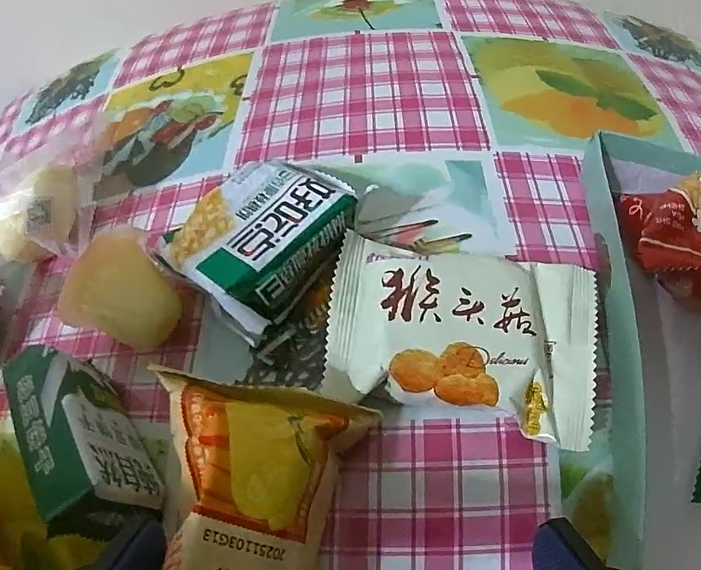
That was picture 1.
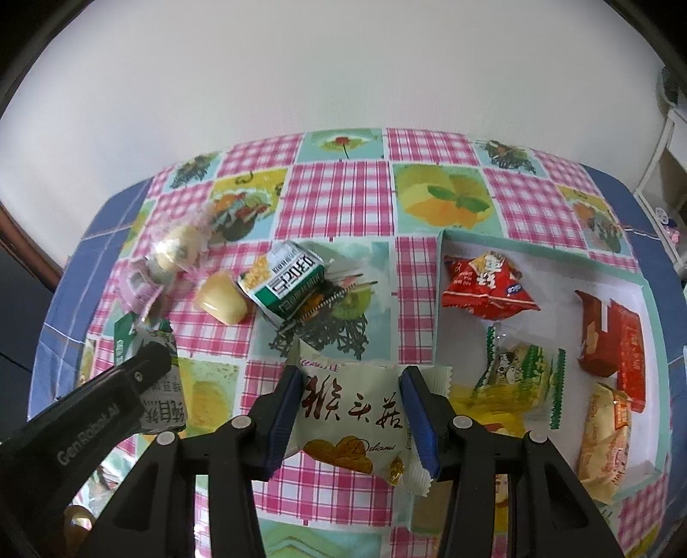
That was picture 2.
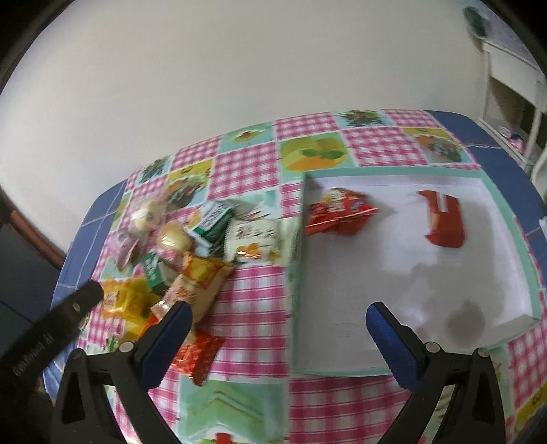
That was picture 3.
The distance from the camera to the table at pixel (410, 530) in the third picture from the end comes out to 116 millimetres.
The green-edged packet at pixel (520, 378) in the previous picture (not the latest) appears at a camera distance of 153 millimetres.
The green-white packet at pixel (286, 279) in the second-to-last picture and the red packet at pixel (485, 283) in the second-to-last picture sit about 153 millimetres from each other.
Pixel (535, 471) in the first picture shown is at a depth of 120 millimetres.
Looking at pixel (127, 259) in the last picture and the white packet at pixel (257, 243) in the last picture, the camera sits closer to the white packet at pixel (257, 243) in the last picture.
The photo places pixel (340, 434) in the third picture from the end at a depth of 118 millimetres.
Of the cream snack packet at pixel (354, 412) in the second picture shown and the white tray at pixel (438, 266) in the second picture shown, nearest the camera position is the cream snack packet.
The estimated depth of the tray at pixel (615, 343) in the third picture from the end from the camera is 126 millimetres.
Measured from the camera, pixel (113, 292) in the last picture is 216 millimetres away.
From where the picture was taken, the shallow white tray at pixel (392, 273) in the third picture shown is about 189 millimetres away.
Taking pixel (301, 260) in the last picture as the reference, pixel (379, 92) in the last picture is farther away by 142 millimetres.
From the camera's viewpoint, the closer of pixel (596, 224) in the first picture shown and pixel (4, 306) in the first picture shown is pixel (596, 224) in the first picture shown.
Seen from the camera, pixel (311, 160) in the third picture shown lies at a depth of 313 millimetres.
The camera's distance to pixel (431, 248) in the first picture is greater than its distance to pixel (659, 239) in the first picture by 58 millimetres.
